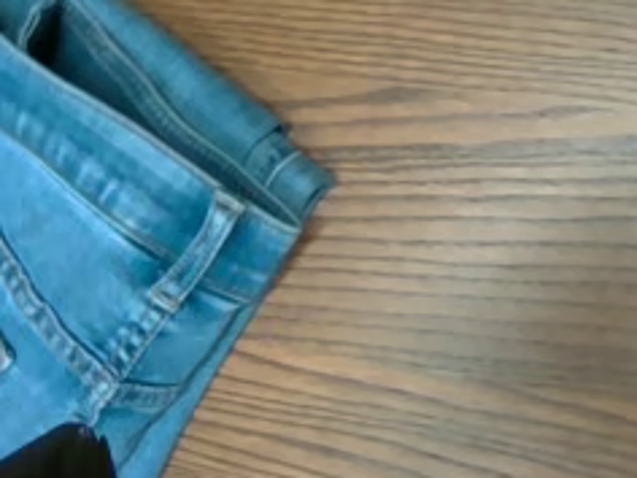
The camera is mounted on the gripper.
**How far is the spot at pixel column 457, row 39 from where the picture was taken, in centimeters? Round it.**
37

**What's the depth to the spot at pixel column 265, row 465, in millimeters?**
398

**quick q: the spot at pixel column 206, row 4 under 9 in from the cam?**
No

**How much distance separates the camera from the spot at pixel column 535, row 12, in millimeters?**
361

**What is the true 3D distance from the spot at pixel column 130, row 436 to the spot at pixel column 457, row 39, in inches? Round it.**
9

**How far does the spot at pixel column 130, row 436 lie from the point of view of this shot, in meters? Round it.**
0.41

